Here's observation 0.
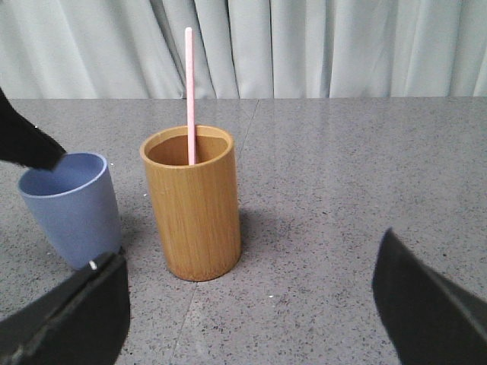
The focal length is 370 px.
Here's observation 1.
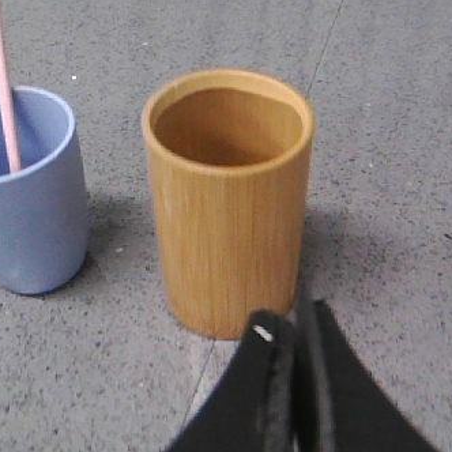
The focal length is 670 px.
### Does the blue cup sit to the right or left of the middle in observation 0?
left

